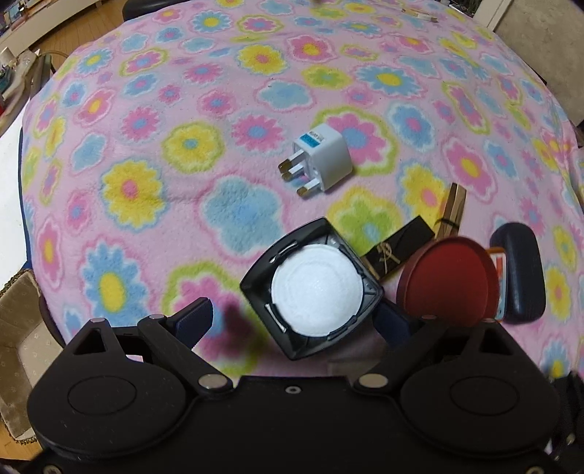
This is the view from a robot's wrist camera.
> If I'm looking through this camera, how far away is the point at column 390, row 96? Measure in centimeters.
The depth is 23.3cm.
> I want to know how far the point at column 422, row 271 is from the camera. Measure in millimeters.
About 147mm from the camera.
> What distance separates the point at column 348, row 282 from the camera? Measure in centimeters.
The point at column 348, row 282 sits about 12.6cm away.
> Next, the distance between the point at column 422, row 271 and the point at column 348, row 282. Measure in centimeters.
The distance is about 5.4cm.
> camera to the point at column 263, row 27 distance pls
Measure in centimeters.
Looks like 31.1cm.
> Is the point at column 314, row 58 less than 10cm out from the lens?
no
